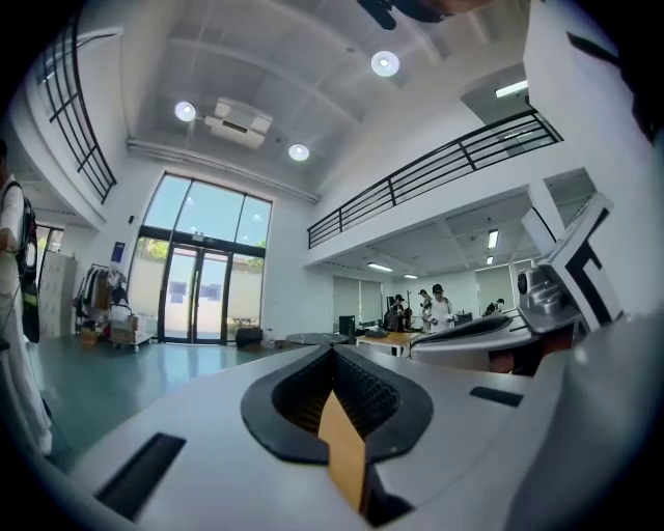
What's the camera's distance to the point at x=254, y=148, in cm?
The depth is 317.7 cm.
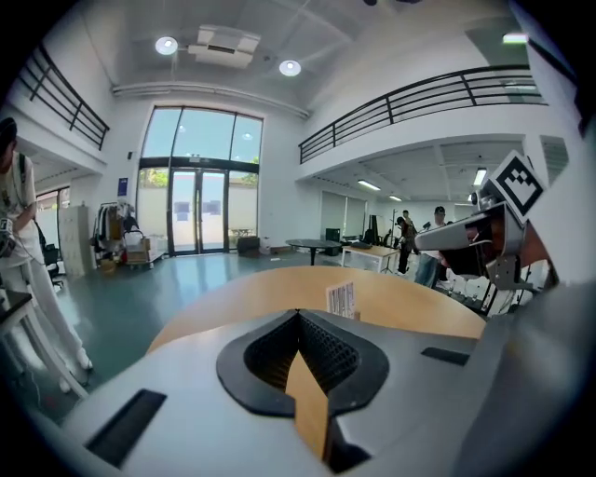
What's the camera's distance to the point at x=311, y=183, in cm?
The depth is 455.0 cm.
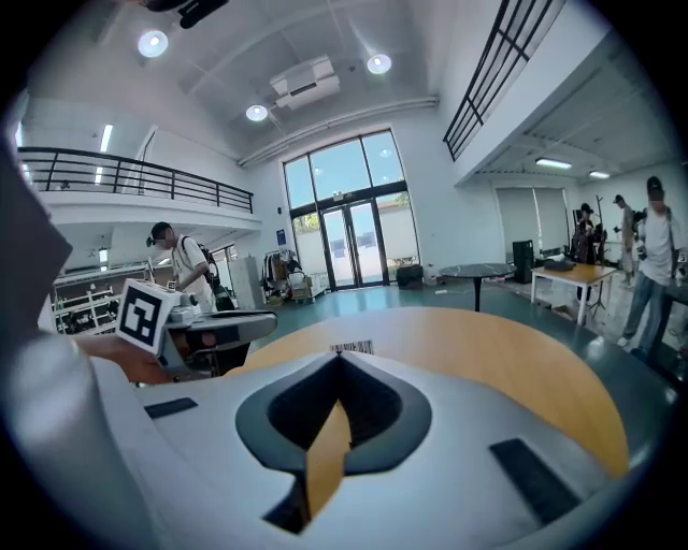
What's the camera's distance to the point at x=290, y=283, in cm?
The depth is 377.5 cm.
